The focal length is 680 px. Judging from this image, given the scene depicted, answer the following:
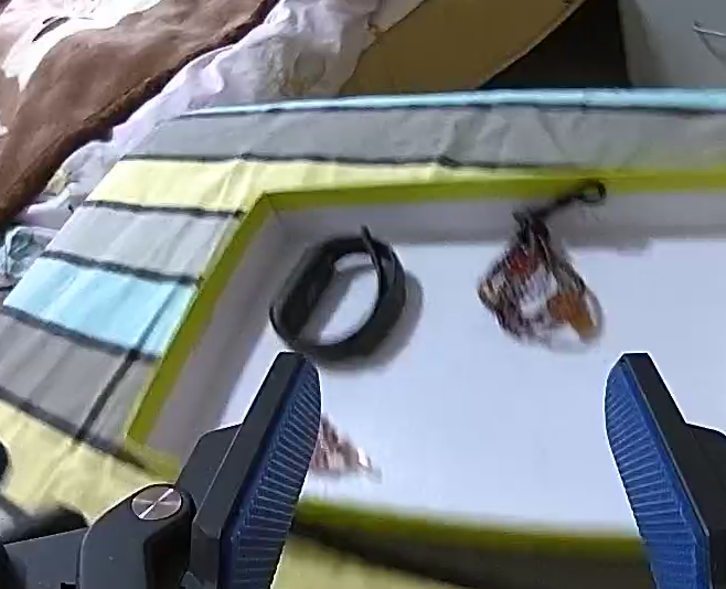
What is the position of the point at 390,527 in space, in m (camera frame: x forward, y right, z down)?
(0.216, 0.007, 0.077)

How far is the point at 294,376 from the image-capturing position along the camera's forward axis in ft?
0.368

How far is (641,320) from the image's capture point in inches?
9.78

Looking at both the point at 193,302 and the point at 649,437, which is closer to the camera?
the point at 649,437

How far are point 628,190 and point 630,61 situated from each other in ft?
3.016

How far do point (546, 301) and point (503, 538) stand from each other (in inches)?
4.09

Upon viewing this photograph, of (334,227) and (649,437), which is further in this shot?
(334,227)

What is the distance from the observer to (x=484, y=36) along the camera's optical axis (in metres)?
0.877

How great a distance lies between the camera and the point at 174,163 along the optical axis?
0.458 metres

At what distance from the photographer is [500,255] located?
0.972 ft

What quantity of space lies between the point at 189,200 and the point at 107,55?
1.564 ft

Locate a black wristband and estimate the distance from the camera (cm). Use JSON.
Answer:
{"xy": [342, 304], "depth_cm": 30.8}

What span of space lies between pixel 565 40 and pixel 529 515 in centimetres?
109.6

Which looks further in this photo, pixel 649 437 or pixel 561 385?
pixel 561 385

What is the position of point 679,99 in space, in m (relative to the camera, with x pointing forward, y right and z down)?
(0.327, 0.170, -0.103)

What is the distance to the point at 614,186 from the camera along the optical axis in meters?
0.266

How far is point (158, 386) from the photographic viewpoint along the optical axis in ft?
0.897

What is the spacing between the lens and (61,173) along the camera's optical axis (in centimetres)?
63.5
